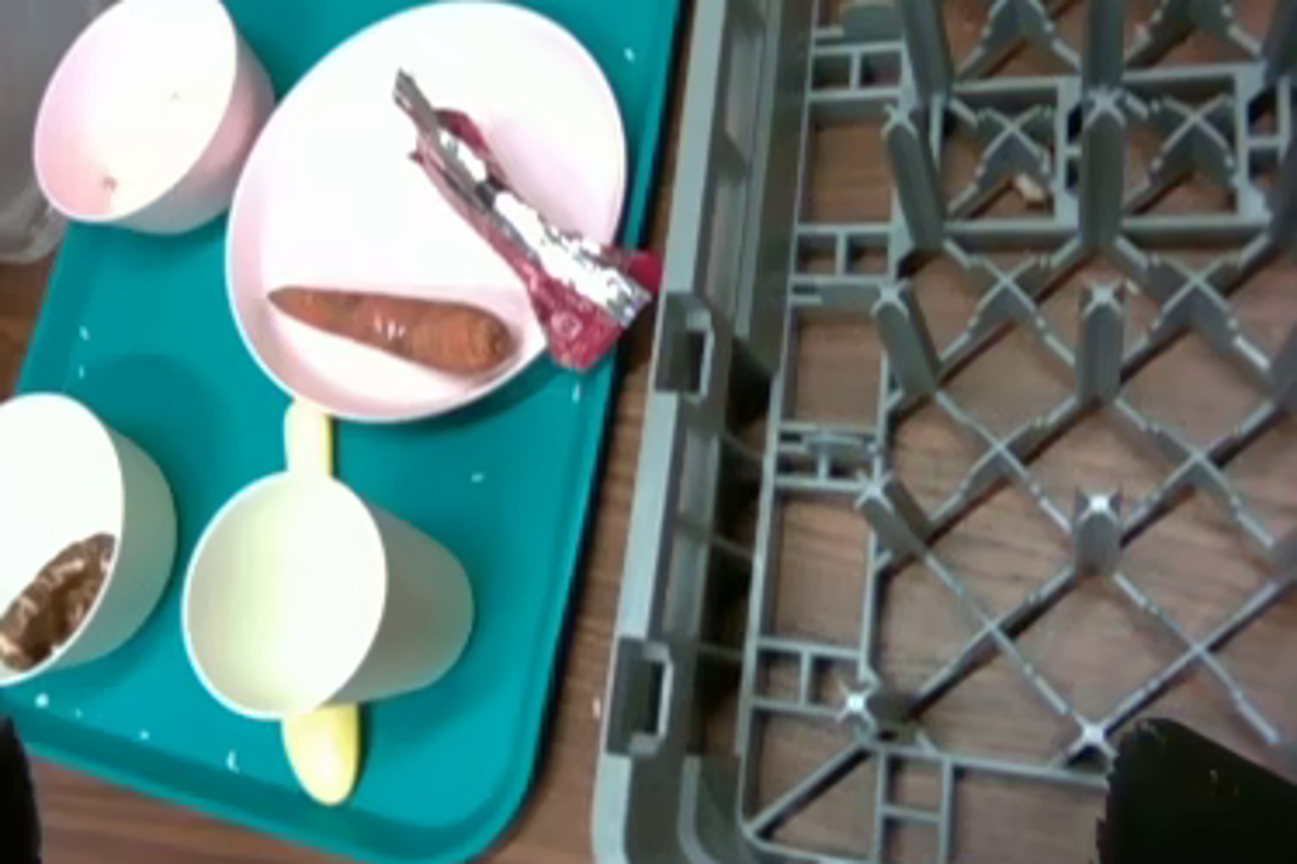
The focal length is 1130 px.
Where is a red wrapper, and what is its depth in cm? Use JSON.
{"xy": [587, 279], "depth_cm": 39.9}
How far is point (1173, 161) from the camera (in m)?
0.349
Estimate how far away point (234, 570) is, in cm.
37.2
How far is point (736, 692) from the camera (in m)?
0.357
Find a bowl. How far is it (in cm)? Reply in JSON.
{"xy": [46, 484], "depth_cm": 50.1}
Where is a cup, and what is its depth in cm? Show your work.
Location: (324, 591)
Edge pixels: (210, 527), (414, 689)
Size in the image = √((414 − 210)² + (689 − 527)²) = 260 px
Real size ≈ 8.8 cm
Depth = focal length × real size ÷ size in the image = 1130 × 8.8 ÷ 260 = 38.2 cm
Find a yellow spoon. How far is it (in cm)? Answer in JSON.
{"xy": [324, 761], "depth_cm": 41.7}
